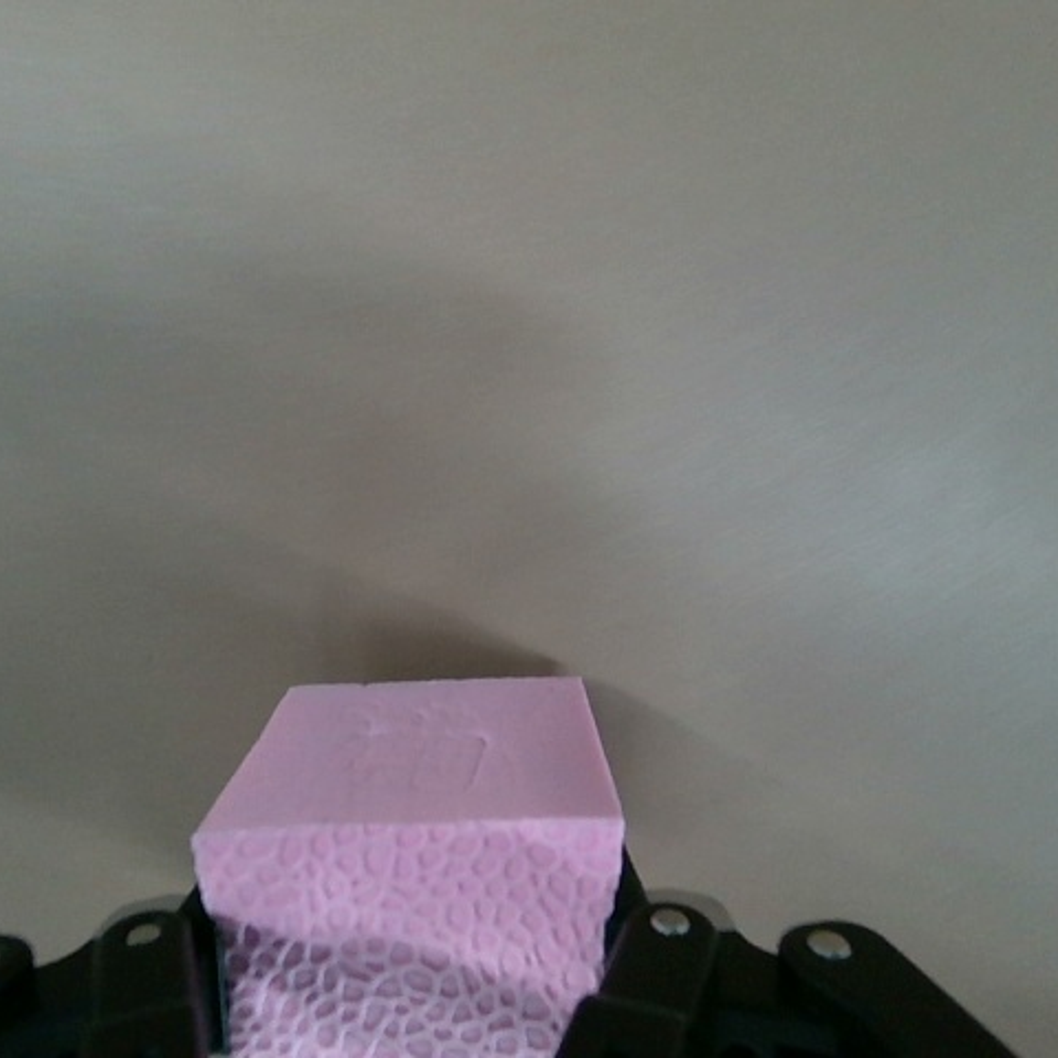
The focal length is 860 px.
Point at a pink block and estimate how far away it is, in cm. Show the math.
Position in the image: (408, 849)
Opposite edges: (197, 868), (618, 868)
Span in pixels = 618 - 197 = 421 px
Physical span ≈ 5.7 cm
Distance = focal length × physical span / span in pixels = 860 × 5.7 / 421 = 11.6 cm
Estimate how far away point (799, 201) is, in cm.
16.7
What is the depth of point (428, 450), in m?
0.178
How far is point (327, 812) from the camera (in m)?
0.117
